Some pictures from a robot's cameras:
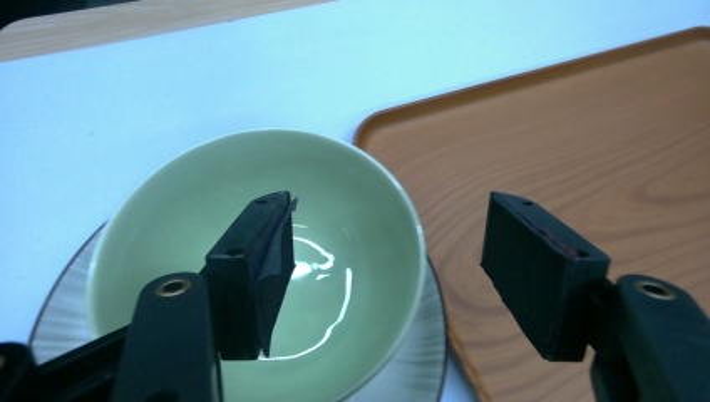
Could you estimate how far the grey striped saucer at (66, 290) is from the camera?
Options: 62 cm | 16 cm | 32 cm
16 cm

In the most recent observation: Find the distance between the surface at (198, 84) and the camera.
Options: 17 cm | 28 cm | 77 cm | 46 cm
28 cm

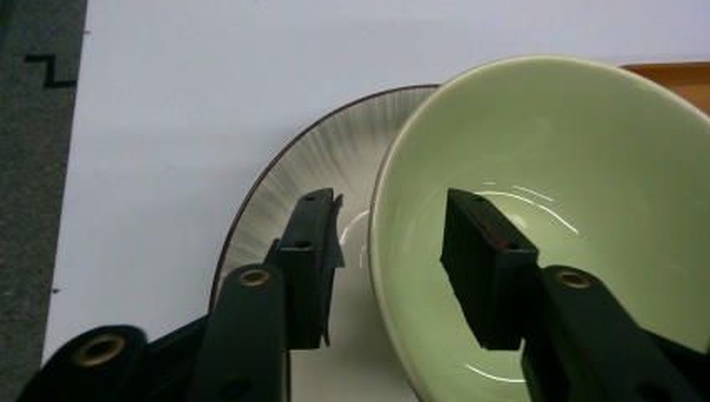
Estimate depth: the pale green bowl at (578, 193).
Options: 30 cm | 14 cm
14 cm

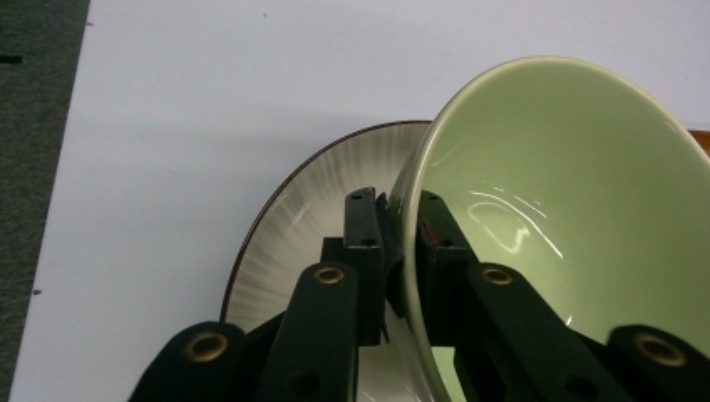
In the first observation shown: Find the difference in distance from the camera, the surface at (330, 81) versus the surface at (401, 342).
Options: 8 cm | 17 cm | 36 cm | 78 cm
17 cm

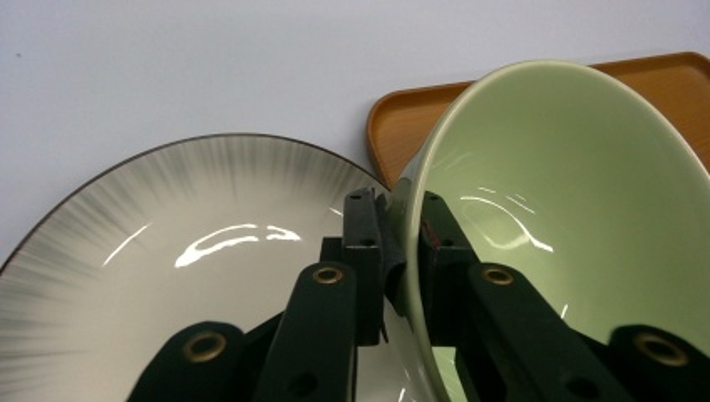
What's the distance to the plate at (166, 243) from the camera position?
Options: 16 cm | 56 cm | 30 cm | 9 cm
16 cm

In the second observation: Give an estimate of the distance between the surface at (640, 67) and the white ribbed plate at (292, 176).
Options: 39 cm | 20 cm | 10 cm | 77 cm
20 cm

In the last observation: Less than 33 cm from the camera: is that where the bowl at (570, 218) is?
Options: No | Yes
Yes

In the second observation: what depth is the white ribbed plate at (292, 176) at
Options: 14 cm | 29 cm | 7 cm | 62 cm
14 cm

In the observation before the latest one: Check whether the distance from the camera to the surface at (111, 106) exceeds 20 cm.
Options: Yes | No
No

